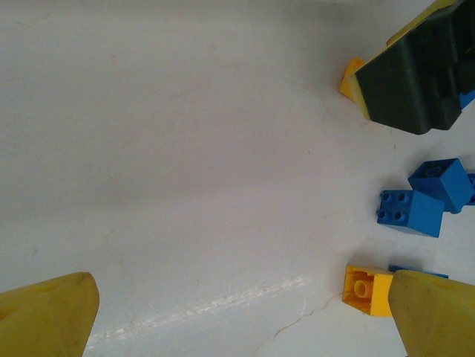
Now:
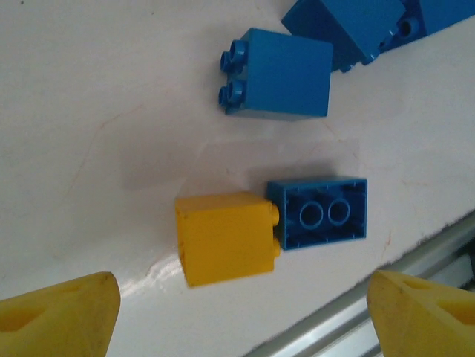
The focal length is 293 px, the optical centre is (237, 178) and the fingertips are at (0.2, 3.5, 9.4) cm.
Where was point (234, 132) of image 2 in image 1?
[379, 233]
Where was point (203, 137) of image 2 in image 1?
[365, 232]
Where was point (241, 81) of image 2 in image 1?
[404, 213]
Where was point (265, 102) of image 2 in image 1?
[415, 225]
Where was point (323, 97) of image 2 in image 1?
[437, 227]
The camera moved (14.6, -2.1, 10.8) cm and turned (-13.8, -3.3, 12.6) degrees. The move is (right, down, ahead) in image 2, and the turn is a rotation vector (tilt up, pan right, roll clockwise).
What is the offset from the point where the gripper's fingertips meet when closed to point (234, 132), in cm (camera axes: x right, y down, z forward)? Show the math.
In image 1: (379, 233)
Lens distortion: small
Without the rotation = (379, 233) rotated by (13.8, 3.3, -12.6) degrees = (401, 128)
Parallax in x = 401 - 234 = 167 px
Pixels from centre = 401 - 237 = 164 px
Depth = (focal length * move right - pixels from centre * move ahead) / parallax = (293 * 14.6 - 164 * 10.8) / 167 = (4277.8 - 1771.2) / 167 = 2506.6 / 167 = 15.0 cm
Right of the camera = (x - centre x) * depth / focal length = (234 - 237) * 15.0 / 293 = -0.2 cm
Down from the camera = (y - centre y) * depth / focal length = (132 - 178) * 15.0 / 293 = -2.4 cm
From the fingertips = (right, down, depth) - fingertips = (-0.2, -2.4, 15.0) - (0.2, 3.5, 9.4) = (-0.4, -5.9, 5.6) cm
Between the fingers? no
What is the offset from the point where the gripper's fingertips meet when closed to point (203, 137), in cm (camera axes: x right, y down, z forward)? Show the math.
In image 1: (365, 232)
Lens distortion: small
Without the rotation = (365, 232) rotated by (13.8, 3.3, -12.6) degrees = (386, 130)
Parallax in x = 386 - 203 = 183 px
Pixels from centre = 386 - 237 = 149 px
Depth = (focal length * move right - pixels from centre * move ahead) / parallax = (293 * 14.6 - 149 * 10.8) / 183 = (4277.8 - 1609.2) / 183 = 2668.6 / 183 = 14.6 cm
Right of the camera = (x - centre x) * depth / focal length = (203 - 237) * 14.6 / 293 = -1.7 cm
Down from the camera = (y - centre y) * depth / focal length = (137 - 178) * 14.6 / 293 = -2.0 cm
From the fingertips = (right, down, depth) - fingertips = (-1.7, -2.0, 14.6) - (0.2, 3.5, 9.4) = (-1.9, -5.5, 5.2) cm
Between the fingers? no
